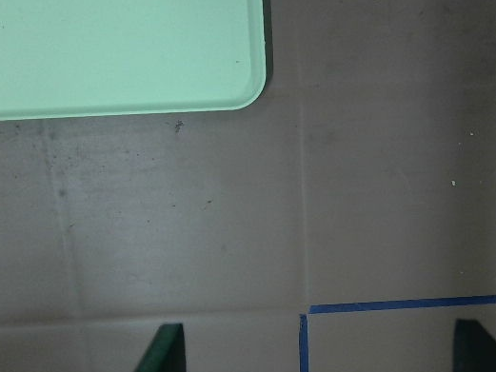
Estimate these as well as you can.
Question: Give me the side offset to the mint-green tray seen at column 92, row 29, measured from the fingertips.
Answer: Left 0.191 meters.

Question: What's the along-axis gap between the gripper tips and the mint-green tray?
Answer: ~0.265 meters.

Question: Which vertical way does the arm shift, in its camera's picture, to aim straight at the mint-green tray?
Answer: Up.

